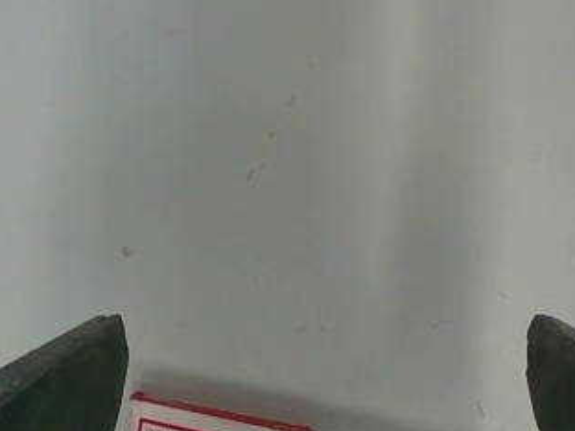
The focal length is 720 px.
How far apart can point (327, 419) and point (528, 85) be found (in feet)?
0.46

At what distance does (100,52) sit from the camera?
0.29 meters

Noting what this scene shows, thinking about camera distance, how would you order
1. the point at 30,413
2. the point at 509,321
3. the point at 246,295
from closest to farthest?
the point at 30,413 → the point at 509,321 → the point at 246,295

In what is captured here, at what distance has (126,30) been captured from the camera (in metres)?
0.29

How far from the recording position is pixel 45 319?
0.929ft

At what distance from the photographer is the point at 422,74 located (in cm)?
26.2

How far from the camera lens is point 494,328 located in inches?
9.74

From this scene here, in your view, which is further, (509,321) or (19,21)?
(19,21)

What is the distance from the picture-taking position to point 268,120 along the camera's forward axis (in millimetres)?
272

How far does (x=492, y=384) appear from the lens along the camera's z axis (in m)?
0.25

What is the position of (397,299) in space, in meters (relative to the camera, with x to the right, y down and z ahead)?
(0.039, 0.030, 0.256)

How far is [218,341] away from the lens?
0.27m

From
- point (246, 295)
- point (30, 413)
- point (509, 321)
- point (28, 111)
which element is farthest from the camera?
point (28, 111)

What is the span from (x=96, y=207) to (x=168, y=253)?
1.36 inches

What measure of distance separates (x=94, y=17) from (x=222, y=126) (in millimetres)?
69

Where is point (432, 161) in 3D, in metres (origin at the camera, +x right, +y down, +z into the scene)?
(0.052, -0.019, 0.258)

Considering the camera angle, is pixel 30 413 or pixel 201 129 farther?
pixel 201 129

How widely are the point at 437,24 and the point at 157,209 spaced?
12.4 centimetres

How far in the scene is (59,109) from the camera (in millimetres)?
291

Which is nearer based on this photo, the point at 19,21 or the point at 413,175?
the point at 413,175

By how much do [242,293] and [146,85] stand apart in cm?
8.9

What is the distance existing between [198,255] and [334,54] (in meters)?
0.09

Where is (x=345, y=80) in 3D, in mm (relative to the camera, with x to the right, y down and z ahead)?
(22, -50, 268)
